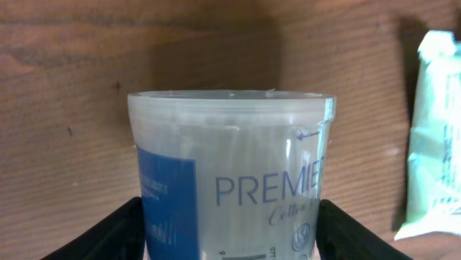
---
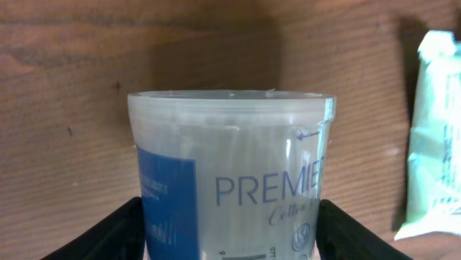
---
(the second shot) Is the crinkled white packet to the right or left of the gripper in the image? right
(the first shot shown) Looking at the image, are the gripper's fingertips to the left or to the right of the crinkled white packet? left
